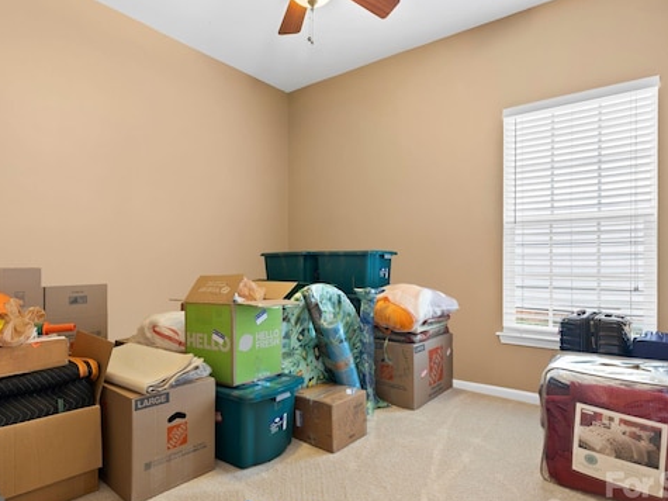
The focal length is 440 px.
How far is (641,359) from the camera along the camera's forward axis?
234cm

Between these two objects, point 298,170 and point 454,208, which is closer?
point 454,208

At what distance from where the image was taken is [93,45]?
3.00m

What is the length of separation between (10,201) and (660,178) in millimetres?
4013

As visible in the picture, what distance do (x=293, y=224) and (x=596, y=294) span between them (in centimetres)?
275

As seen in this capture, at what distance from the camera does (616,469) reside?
196 cm

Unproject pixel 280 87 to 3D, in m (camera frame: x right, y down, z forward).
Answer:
(-0.57, -1.68, 4.59)

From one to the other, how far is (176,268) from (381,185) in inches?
75.9

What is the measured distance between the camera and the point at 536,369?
3322mm

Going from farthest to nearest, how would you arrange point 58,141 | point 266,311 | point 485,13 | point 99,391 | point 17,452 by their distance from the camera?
1. point 485,13
2. point 58,141
3. point 266,311
4. point 99,391
5. point 17,452

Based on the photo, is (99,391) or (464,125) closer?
(99,391)

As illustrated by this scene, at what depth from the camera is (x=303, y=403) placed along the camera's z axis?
2498 mm

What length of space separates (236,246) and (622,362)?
300cm

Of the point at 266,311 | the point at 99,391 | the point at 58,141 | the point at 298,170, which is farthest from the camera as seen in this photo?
the point at 298,170

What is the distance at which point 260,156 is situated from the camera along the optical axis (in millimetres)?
4366

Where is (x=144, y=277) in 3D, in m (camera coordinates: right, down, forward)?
(-1.46, 0.21, 3.31)

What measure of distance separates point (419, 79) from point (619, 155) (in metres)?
1.61

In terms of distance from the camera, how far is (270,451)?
2.24 meters

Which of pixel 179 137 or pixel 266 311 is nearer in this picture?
pixel 266 311

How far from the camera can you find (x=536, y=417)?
3.01 m

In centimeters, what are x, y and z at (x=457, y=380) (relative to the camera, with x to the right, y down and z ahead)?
(98, 105, 367)

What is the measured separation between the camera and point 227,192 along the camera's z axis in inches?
157

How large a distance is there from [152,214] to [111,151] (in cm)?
55
